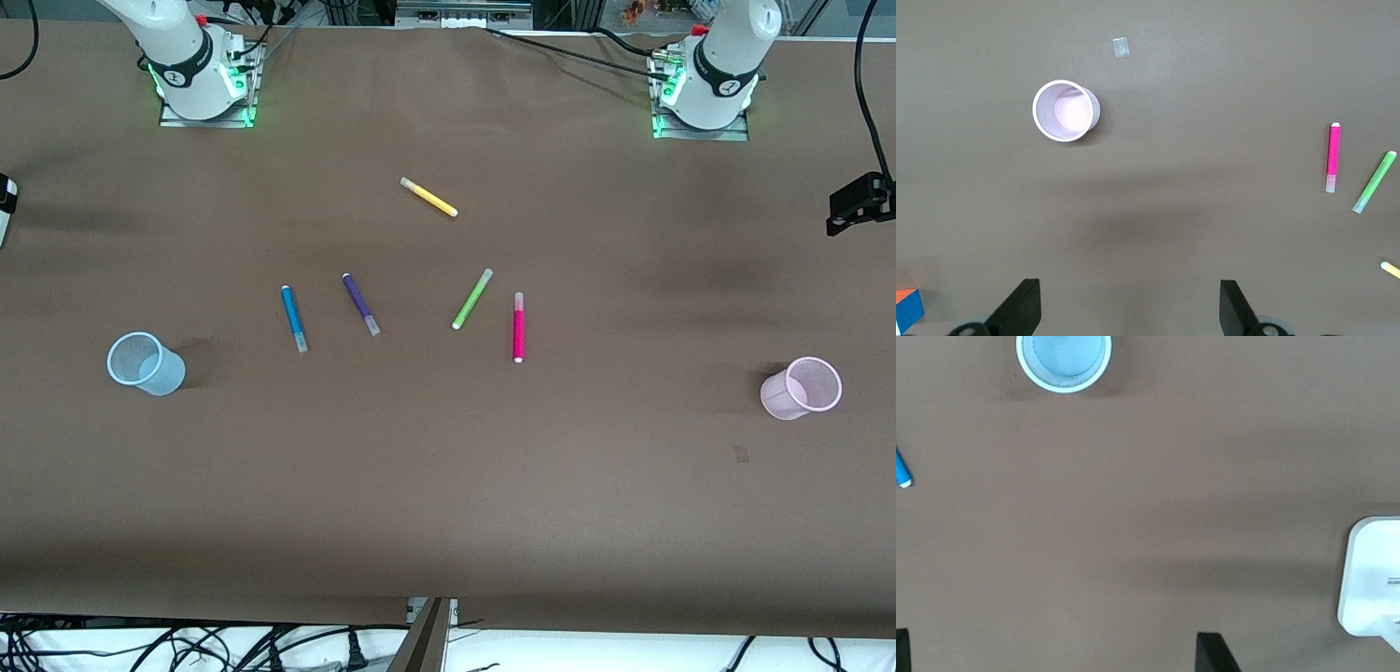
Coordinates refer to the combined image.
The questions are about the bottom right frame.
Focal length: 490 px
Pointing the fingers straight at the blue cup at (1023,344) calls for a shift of 2.0 inches to the left and 5.6 inches up.
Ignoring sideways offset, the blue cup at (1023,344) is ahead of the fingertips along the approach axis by 12.8 inches.
